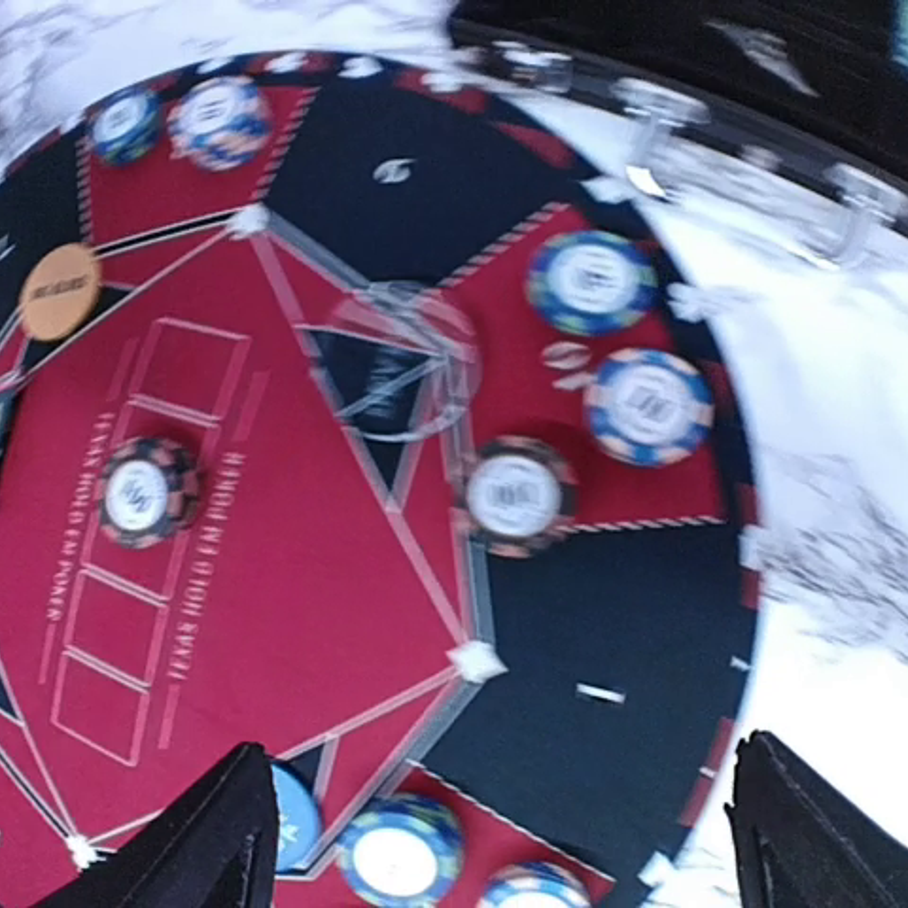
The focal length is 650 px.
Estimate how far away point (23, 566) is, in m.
0.235
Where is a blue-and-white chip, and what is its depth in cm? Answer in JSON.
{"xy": [593, 284], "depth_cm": 22.4}
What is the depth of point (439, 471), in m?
0.235
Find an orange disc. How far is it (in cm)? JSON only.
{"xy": [57, 297], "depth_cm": 25.3}
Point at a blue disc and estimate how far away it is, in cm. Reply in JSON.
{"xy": [297, 808], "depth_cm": 21.1}
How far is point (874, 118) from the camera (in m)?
0.238
